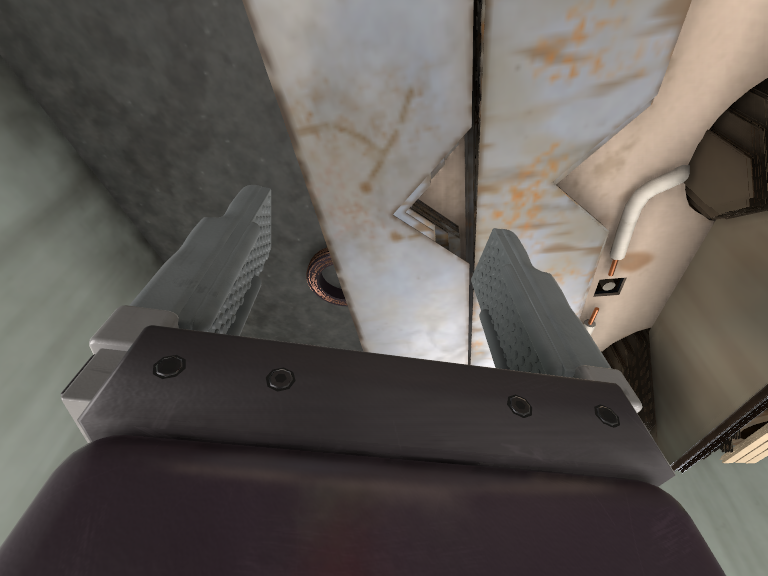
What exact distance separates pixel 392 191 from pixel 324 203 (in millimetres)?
44

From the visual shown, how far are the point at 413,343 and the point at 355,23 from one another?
243 millimetres

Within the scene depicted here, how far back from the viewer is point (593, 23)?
16.3 centimetres

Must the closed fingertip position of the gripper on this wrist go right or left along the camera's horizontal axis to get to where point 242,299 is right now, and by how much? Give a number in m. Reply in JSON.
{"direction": "left", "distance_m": 0.045}

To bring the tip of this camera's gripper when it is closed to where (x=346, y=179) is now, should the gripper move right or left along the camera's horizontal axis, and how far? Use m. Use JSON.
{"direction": "left", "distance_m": 0.021}

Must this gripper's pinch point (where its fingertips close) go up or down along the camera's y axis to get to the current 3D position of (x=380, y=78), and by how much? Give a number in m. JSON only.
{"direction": "up", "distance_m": 0.081}

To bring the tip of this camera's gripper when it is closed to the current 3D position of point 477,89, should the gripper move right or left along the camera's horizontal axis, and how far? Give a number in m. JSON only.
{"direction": "right", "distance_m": 0.051}

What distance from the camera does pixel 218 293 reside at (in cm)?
8.9

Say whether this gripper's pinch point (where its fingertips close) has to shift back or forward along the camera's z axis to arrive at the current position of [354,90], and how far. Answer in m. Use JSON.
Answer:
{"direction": "forward", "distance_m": 0.027}

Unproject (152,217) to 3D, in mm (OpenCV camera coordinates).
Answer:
(-720, -219, 1113)

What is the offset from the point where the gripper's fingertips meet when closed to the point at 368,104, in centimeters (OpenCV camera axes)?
(-0.6, -7.2, 3.1)

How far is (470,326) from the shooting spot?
1.145 feet

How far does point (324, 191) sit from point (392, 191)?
4.2 cm

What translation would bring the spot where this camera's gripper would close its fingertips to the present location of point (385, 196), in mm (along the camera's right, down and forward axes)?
(3, -35, 69)

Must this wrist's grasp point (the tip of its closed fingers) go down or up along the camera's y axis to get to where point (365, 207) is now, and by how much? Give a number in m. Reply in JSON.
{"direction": "up", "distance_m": 0.030}

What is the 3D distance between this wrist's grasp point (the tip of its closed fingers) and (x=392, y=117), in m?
0.077

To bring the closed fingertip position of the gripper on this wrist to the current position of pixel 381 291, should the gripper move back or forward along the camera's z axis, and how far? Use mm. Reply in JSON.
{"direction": "forward", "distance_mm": 130}

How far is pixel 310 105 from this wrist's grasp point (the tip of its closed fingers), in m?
0.087

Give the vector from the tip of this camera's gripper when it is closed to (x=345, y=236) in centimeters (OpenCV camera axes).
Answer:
(-2.5, -1.4, 9.2)

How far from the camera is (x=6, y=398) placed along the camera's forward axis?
76.4 centimetres
